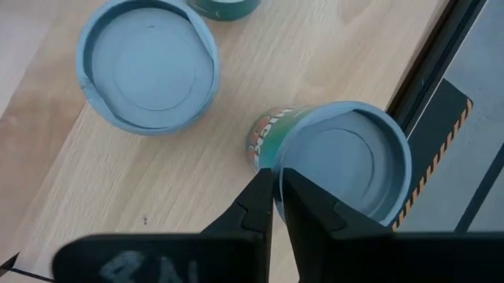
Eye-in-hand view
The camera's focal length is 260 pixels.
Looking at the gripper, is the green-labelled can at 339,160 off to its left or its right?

right

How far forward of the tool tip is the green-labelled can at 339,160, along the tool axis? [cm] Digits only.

1.3

